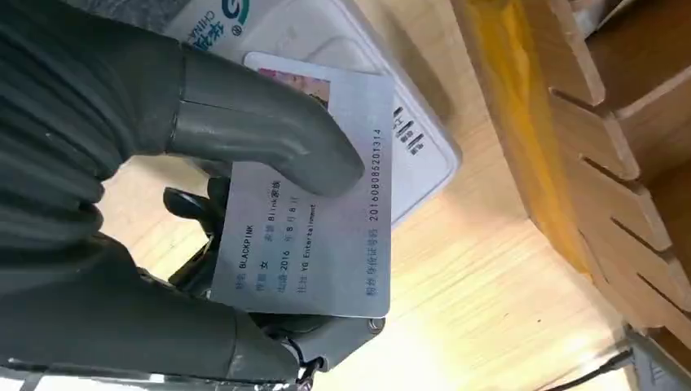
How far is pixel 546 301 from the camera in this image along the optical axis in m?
0.306

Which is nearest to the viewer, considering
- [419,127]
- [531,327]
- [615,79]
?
[615,79]

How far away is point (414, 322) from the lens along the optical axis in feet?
0.909

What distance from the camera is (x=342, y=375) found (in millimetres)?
291

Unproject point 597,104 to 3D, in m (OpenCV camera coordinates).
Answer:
(0.078, -0.029, 0.108)

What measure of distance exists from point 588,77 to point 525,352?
0.322m

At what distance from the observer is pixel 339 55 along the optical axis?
142mm

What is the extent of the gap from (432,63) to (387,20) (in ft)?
0.101

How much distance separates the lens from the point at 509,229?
9.68 inches

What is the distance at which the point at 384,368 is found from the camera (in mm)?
299

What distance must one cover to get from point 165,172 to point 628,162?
18.9cm

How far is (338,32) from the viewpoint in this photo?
0.137 m

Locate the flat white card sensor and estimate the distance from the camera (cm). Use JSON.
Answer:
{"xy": [351, 41], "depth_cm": 14.0}

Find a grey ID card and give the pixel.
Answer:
(326,236)

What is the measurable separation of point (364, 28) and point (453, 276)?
0.618ft

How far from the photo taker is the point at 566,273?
29.0 cm

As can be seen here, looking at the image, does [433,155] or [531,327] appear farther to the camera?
[531,327]

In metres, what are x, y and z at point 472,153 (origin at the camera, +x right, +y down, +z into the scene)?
(0.073, -0.026, 0.205)

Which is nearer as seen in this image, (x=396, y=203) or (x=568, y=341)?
(x=396, y=203)
